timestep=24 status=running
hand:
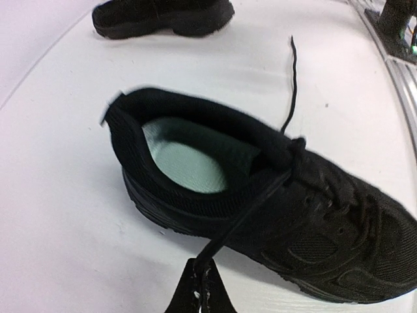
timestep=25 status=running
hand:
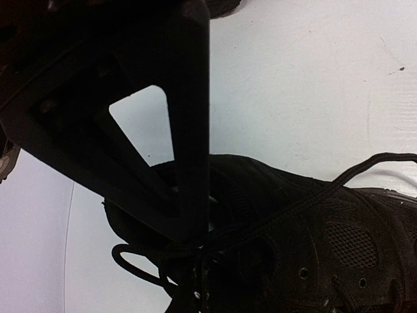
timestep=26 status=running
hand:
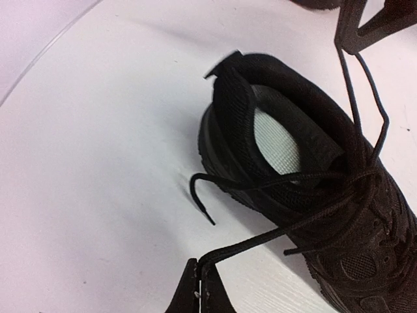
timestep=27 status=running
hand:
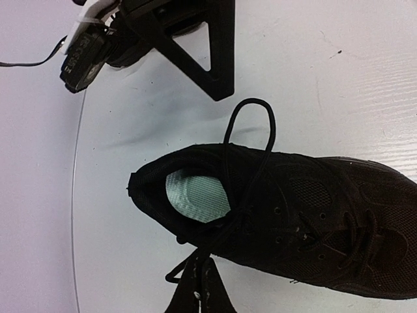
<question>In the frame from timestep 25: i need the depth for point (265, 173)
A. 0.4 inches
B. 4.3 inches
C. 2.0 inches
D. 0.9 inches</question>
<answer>B</answer>
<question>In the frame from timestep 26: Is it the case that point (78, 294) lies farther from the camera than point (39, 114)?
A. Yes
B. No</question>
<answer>B</answer>
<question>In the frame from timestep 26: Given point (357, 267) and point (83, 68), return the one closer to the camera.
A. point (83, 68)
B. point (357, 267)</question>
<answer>B</answer>
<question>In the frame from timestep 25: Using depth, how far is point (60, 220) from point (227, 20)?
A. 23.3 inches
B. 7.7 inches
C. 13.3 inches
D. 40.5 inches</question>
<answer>A</answer>
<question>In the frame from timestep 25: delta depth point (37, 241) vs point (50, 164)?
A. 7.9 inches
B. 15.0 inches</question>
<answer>B</answer>
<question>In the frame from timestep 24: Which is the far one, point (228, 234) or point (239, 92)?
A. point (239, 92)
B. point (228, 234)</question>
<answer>A</answer>
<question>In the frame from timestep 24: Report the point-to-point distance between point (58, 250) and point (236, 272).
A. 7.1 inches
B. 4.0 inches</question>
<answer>A</answer>
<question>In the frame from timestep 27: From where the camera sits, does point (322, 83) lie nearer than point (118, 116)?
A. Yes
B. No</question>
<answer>A</answer>
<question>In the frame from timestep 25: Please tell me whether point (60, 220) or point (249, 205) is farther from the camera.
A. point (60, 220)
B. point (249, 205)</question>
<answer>A</answer>
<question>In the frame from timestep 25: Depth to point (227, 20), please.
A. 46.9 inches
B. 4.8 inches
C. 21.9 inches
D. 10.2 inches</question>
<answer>D</answer>
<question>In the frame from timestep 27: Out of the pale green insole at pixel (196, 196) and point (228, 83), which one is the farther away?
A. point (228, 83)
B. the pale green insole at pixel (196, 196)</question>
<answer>B</answer>
